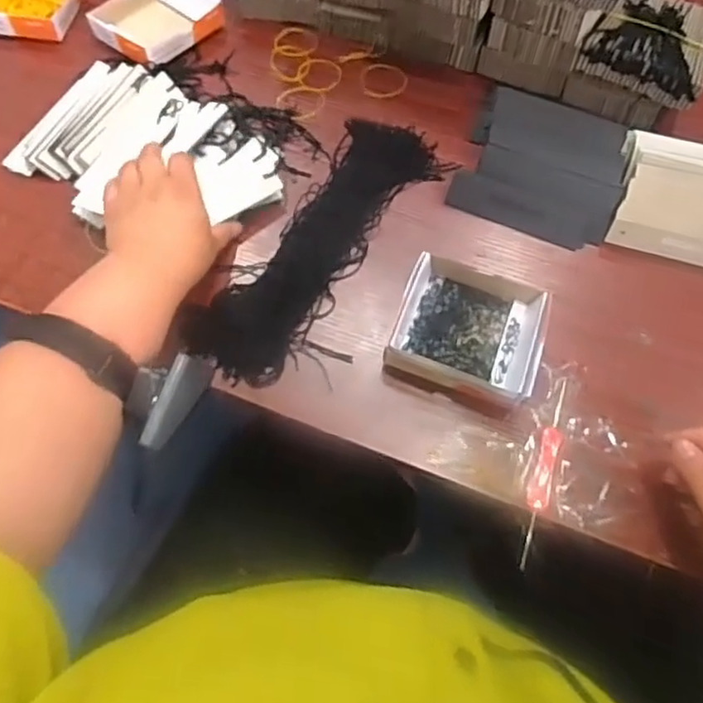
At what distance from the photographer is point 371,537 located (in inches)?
25.40

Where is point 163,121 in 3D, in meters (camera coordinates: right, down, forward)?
(-0.180, -0.223, 0.604)

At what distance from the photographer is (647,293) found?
62.4cm

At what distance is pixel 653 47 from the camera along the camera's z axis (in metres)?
0.601

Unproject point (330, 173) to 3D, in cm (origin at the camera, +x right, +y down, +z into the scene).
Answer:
(-2.0, -17.5, 61.9)

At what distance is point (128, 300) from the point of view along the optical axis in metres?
0.449

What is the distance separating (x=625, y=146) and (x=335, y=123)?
28.8cm

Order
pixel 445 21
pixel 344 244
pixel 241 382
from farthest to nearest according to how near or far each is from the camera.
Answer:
pixel 445 21, pixel 344 244, pixel 241 382

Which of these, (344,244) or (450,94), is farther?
(450,94)

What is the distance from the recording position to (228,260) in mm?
576

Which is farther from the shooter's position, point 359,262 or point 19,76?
point 19,76

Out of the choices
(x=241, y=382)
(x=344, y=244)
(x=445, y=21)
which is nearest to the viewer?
(x=241, y=382)

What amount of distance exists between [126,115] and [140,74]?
0.059 metres

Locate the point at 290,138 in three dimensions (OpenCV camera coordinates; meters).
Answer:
(-0.061, -0.215, 0.635)

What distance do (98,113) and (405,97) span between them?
12.16 inches

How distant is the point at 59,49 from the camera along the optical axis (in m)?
0.691

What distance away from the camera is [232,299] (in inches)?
21.67

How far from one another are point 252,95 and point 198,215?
0.224 metres

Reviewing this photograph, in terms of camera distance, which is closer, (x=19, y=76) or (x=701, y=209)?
(x=701, y=209)

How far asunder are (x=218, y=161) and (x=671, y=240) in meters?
0.413

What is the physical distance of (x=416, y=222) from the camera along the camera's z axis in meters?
0.601

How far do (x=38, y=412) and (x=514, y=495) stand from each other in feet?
1.085

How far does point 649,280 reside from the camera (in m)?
0.614
